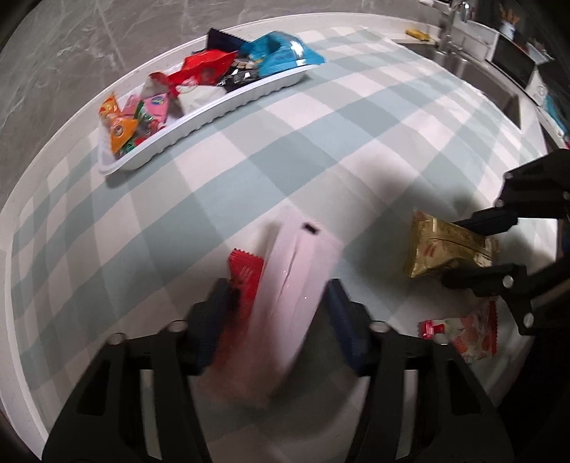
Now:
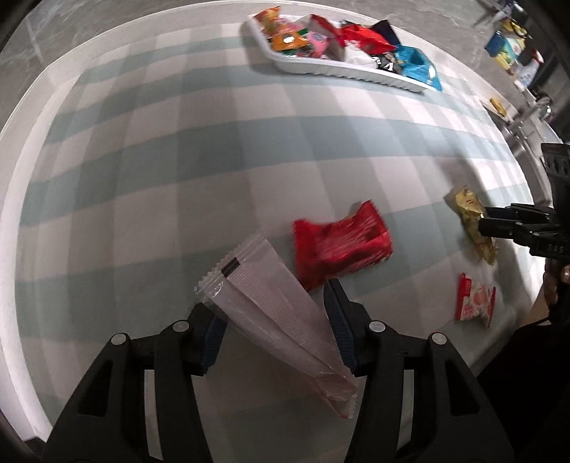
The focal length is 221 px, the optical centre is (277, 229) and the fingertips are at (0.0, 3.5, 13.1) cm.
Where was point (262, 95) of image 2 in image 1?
[114, 220]
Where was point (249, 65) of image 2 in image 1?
[105, 181]
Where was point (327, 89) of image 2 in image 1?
[173, 165]
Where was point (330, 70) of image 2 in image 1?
[170, 138]
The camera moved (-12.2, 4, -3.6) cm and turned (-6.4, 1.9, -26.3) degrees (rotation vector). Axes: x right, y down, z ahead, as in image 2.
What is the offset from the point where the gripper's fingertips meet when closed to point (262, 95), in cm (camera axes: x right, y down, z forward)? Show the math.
Match in image 1: (114, 220)
Lens distortion: too large to triangulate
Estimated depth: about 19.4 cm
Right of the camera: about -1.6 cm
Down from the camera: about -13.6 cm
Offset = (right, down, depth) - fingertips = (-1.6, -13.6, 19.4) - (0.0, 3.5, 13.1) = (-1.6, -17.1, 6.3) cm
Between the fingers? no
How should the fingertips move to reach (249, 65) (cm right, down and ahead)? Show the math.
Match in image 1: (105, 181)
Lens distortion: too large to triangulate
Estimated depth: about 21.2 cm
Right of the camera: about -3.4 cm
Down from the camera: about -20.0 cm
Offset = (right, down, depth) - fingertips = (-3.4, -20.0, 21.2) - (0.0, 3.5, 13.1) = (-3.4, -23.5, 8.1) cm
Between the fingers? no
